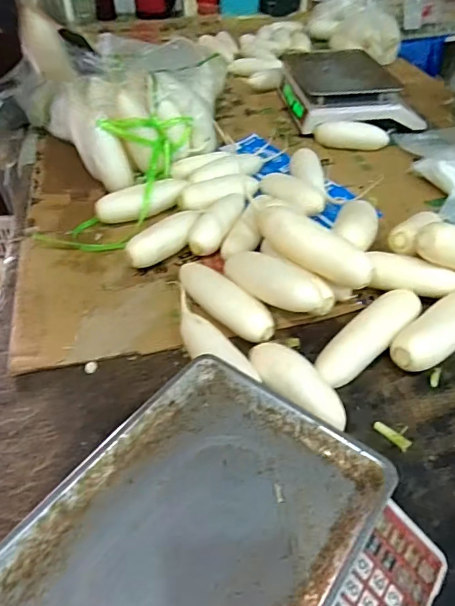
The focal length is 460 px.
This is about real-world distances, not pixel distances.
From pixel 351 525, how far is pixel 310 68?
1.185 meters

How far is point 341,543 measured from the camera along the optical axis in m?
0.389

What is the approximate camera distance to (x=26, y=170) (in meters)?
1.025

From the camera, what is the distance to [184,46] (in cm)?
105.8

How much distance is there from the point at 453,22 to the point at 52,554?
2219 millimetres

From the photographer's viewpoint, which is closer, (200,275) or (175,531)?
(175,531)

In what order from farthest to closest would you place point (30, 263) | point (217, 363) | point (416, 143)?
point (416, 143), point (30, 263), point (217, 363)

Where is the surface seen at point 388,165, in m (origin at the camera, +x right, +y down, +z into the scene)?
(0.364, -0.312, 1.030)

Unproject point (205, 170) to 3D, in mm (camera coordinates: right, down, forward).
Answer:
(-45, -273, 938)

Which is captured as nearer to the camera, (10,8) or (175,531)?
(175,531)

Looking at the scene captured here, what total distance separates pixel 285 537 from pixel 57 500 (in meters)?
0.206

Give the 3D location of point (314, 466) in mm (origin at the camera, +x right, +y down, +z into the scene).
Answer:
(85, 160, 445)

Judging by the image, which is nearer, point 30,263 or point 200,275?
point 200,275

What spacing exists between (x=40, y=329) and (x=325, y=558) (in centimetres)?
50.6

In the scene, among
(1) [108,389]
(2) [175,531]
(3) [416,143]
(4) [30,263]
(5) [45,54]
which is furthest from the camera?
(3) [416,143]

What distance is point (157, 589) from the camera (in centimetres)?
37.2

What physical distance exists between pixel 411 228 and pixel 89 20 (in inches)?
69.74

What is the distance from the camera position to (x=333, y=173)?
1.056 meters

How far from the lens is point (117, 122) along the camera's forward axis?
863 millimetres

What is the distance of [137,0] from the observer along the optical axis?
6.143 ft

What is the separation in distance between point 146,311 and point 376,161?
659 mm

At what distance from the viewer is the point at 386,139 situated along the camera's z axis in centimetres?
106.3

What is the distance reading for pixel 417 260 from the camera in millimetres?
689
